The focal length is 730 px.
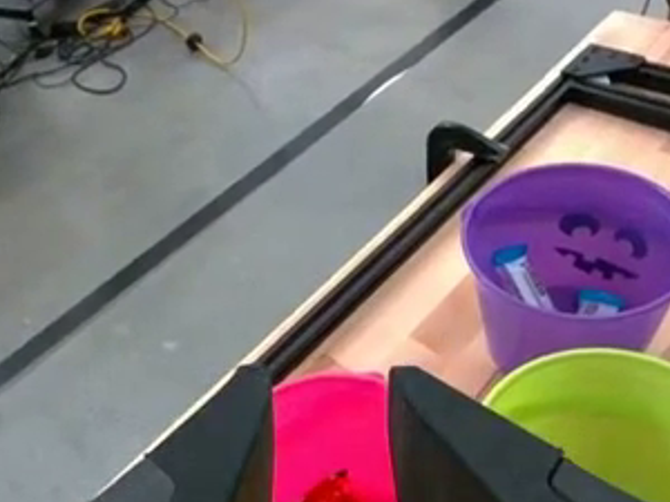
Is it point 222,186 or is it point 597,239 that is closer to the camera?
point 597,239

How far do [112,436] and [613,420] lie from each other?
52.37 inches

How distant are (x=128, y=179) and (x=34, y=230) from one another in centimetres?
32.8

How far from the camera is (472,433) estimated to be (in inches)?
3.24

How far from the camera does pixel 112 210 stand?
213.9 centimetres

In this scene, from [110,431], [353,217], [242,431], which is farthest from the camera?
[353,217]

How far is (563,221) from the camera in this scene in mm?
573

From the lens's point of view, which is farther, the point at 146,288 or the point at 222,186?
the point at 222,186

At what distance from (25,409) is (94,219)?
2.190 feet

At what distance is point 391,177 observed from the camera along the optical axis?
2.062m

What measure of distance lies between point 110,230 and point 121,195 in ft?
0.514

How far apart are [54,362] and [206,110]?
107.3 centimetres

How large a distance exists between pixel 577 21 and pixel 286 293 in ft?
4.720

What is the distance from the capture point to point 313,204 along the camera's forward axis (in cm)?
203.3

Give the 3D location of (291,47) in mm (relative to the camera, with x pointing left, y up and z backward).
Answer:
(166, 742, -2662)

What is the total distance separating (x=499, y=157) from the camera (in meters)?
0.700

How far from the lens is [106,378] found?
168.7 centimetres

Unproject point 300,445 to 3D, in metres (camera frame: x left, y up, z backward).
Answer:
(0.023, -0.126, -0.466)

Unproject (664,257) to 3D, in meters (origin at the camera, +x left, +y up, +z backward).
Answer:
(-0.226, -0.005, -0.522)

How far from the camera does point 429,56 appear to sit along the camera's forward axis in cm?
248.3

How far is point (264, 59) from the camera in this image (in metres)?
2.642

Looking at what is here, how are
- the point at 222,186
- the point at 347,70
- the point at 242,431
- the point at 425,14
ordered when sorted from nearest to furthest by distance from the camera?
the point at 242,431 → the point at 222,186 → the point at 347,70 → the point at 425,14

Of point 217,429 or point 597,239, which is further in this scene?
point 597,239
